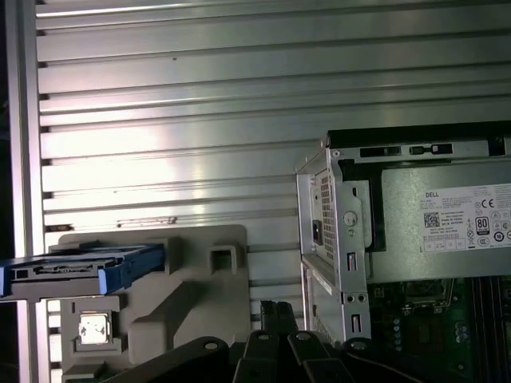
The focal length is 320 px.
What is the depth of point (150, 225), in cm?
37.3
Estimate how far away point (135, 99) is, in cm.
37.9
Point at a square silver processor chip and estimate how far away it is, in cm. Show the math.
Position in the image: (94, 323)
Opposite edges: (94, 313), (94, 344)
Apparent size = 344 - 313 = 31 px
True size ~ 3.4 cm
Distance from the camera = focal length * true size / apparent size = 320 * 3.4 / 31 = 35.1 cm
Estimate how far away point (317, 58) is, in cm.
38.0
